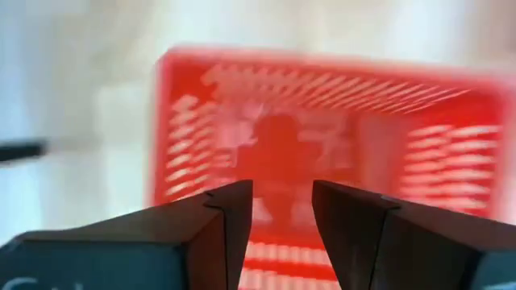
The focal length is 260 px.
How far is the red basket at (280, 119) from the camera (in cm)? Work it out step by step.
Real size ≈ 21.3 cm
Edges: (155, 165), (495, 181)
Apparent size = √((495 − 155)² + (181 − 165)²) = 340 px
Depth = focal length × real size / apparent size = 260 × 21.3 / 340 = 16.3 cm
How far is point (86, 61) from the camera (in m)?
0.167
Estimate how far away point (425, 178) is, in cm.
16.0
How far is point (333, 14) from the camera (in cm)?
15.6
